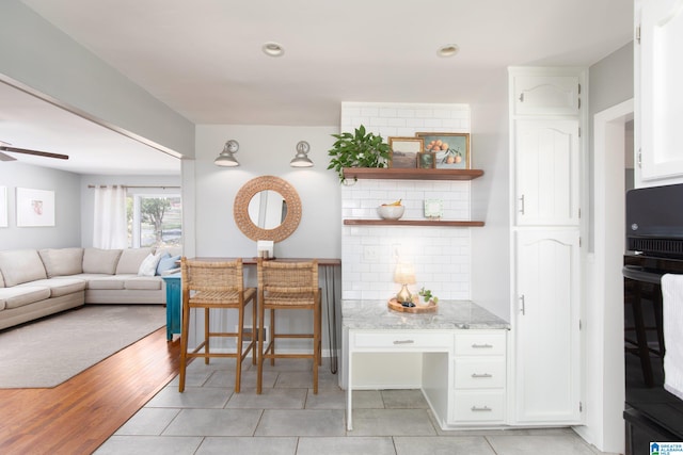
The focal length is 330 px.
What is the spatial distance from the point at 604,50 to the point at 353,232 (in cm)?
202

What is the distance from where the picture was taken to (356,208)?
9.20 feet

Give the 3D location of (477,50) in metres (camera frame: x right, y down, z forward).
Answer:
(0.81, -1.06, 1.96)

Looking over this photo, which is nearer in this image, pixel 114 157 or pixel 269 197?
pixel 269 197

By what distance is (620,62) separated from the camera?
1.92m

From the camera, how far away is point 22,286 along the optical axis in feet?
15.5

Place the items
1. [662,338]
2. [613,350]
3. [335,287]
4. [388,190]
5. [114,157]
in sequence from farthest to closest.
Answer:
[114,157]
[335,287]
[388,190]
[613,350]
[662,338]

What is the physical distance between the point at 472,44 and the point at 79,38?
2.23 meters

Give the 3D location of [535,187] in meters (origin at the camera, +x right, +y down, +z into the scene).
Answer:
(1.27, -0.27, 2.14)

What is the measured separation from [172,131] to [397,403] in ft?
10.0

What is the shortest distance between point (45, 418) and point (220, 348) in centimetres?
140

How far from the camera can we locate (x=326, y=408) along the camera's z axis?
2467mm

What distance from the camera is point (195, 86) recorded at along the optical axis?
2.50 m

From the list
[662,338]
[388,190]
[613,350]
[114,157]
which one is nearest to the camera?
[662,338]

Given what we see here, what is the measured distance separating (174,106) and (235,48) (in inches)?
52.1

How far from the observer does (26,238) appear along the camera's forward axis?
5.54m

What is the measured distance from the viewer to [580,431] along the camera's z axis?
2166mm

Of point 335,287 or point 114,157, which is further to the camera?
point 114,157

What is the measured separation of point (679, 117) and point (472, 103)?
6.11ft

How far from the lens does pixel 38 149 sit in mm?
4676

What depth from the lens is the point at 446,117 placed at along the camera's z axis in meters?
2.81

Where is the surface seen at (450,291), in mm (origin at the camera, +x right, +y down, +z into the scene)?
(933, 546, 2789)

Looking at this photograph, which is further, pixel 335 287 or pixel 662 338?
pixel 335 287
